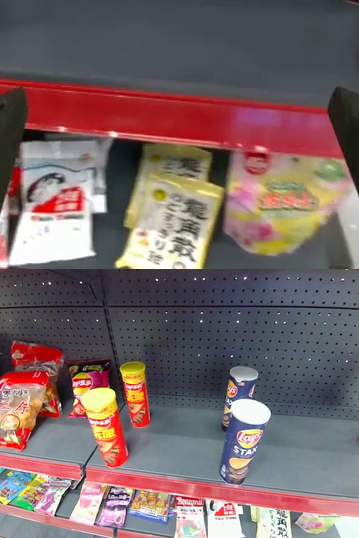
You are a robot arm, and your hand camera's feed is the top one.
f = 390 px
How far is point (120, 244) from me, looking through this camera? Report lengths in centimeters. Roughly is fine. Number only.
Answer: 68
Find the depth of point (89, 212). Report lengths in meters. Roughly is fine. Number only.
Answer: 0.67
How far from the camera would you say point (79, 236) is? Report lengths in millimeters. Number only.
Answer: 655
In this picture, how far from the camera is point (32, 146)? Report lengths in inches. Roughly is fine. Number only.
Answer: 28
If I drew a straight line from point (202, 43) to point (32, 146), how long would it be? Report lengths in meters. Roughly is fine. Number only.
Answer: 0.48
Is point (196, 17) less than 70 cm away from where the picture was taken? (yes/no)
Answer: Yes
